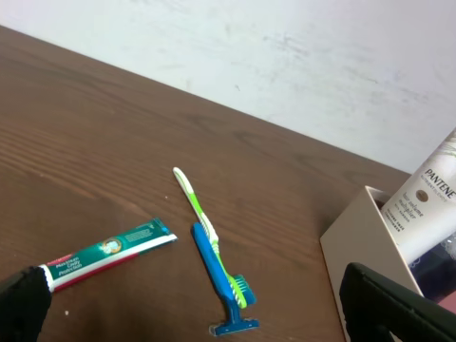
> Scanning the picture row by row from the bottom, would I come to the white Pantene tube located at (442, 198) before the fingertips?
No.
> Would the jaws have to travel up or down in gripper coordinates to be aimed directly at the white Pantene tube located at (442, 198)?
To aim directly at the white Pantene tube located at (442, 198), the end effector must shift, in its own frame, down.
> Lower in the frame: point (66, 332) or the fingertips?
Point (66, 332) is lower in the frame.
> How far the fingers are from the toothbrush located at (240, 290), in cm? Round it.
I estimate 20 cm.
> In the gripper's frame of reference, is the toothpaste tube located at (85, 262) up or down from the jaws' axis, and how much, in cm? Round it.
The gripper's vertical error to the toothpaste tube located at (85, 262), expressed in its own frame, is 10 cm down.
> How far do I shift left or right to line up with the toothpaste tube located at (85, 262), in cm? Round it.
About 8 cm to the left.
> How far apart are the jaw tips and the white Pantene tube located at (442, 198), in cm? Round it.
About 26 cm from the white Pantene tube located at (442, 198).
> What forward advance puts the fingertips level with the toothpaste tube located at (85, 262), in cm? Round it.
The toothpaste tube located at (85, 262) is 11 cm ahead.
